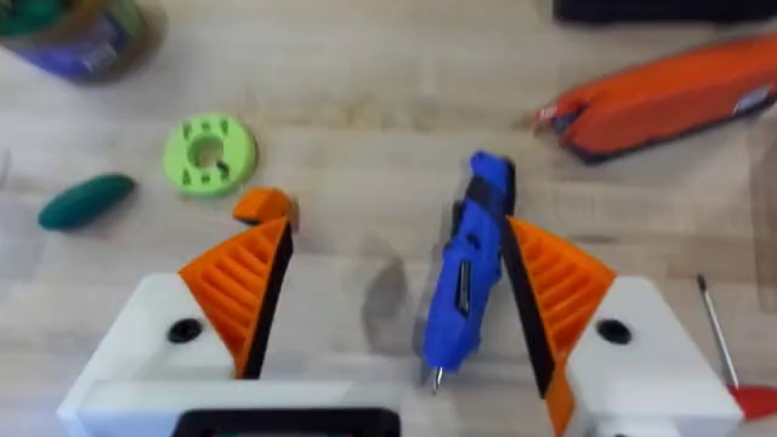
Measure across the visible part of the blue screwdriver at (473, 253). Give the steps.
Physical span ≈ 19.3 cm
Edges: (447, 370), (496, 157)
Apparent span = sqrt((496 - 447)^2 + (370 - 157)^2) = 219 px
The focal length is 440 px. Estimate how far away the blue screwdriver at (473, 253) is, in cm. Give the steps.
Depth = focal length * physical span / apparent span = 440 * 19.3 / 219 = 38.8 cm
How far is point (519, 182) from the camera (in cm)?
44.1
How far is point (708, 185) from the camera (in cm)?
43.1
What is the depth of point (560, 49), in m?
0.475
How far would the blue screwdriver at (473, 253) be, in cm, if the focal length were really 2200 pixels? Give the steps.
Depth = focal length * physical span / apparent span = 2200 * 19.3 / 219 = 193.9 cm
